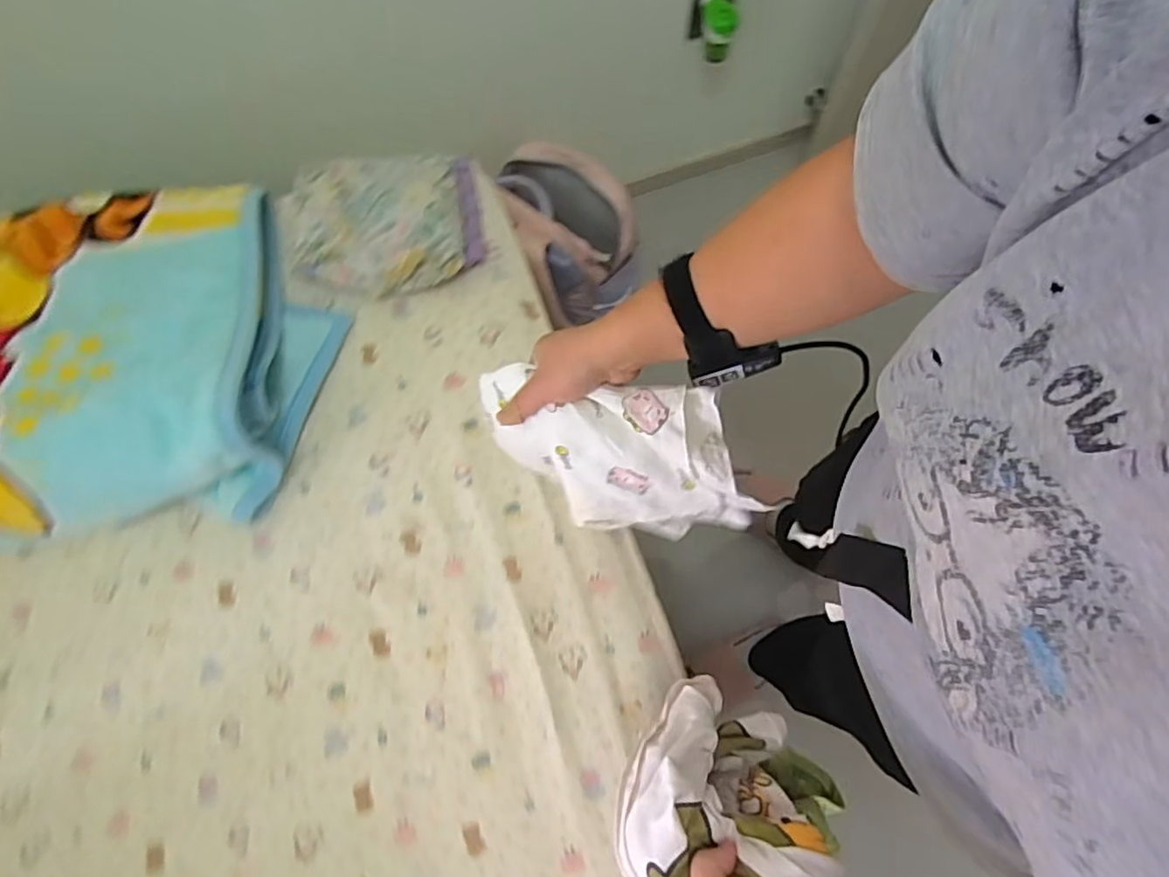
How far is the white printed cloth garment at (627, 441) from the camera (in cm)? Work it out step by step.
Edges: (479, 381), (773, 509)
Physical size ≈ 26.9 cm
Size in pixels = √((773 − 479)² + (509 − 381)²) = 321 px
Focal length ≈ 630 px
Distance = focal length × physical size / size in pixels = 630 × 26.9 / 321 = 52.8 cm
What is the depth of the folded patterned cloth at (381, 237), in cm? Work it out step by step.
Edges: (280, 229), (483, 229)
Physical size ≈ 26.6 cm
Size in pixels = 483 − 280 = 203 px
Distance = focal length × physical size / size in pixels = 630 × 26.6 / 203 = 82.6 cm
